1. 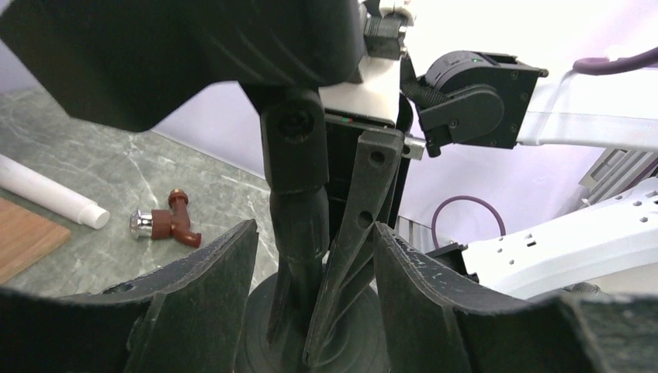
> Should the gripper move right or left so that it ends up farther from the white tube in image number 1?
right
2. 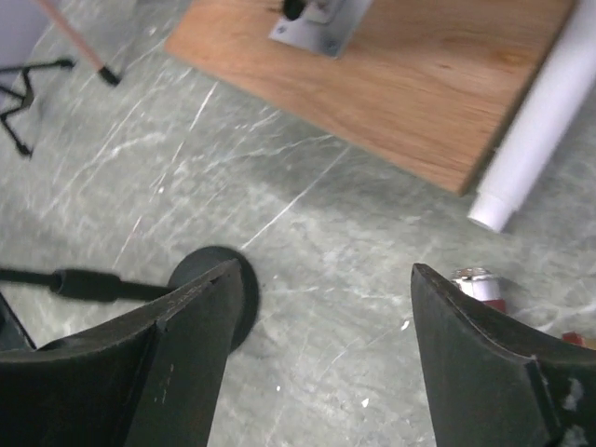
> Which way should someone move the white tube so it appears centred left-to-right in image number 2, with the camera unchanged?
left
